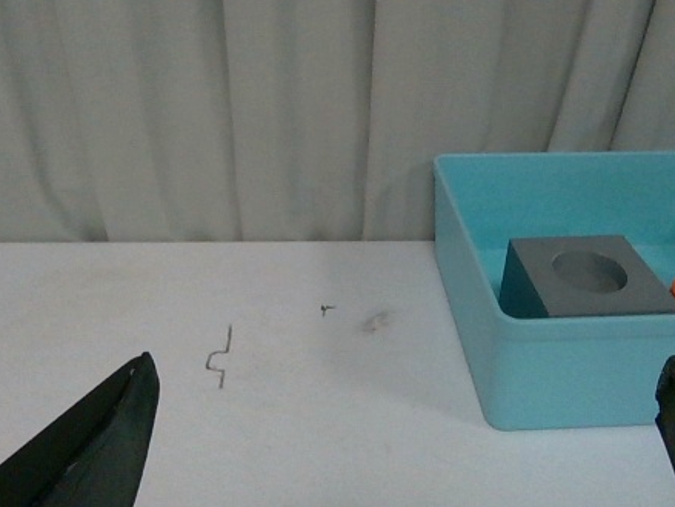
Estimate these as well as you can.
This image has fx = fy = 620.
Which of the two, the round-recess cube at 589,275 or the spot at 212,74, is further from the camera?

the spot at 212,74

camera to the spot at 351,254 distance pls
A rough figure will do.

24 inches

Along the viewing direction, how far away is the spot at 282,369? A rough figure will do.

19 inches

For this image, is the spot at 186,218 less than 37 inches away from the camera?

yes

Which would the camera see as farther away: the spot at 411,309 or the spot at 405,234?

the spot at 405,234

